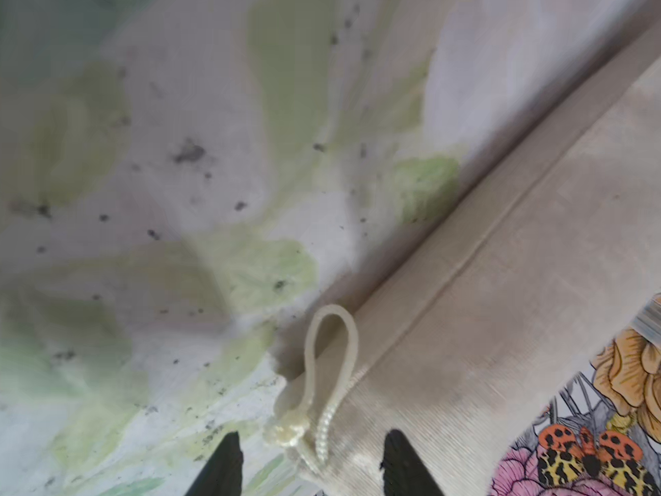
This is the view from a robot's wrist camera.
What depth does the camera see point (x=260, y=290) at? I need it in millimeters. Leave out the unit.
102
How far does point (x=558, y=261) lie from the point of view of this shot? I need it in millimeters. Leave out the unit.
128
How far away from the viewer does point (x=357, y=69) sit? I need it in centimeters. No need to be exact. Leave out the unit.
8
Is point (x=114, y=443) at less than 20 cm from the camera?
Yes.
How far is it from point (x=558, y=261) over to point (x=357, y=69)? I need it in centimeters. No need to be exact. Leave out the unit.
10
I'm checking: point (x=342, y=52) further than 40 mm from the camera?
Yes.
